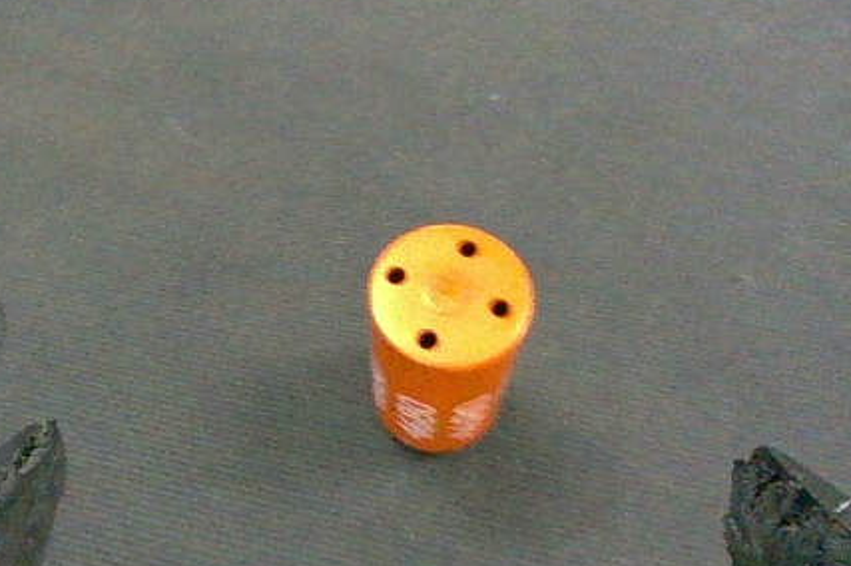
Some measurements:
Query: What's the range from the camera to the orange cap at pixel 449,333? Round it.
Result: 8 inches.
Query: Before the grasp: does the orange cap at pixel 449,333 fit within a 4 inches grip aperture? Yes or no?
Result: Yes.
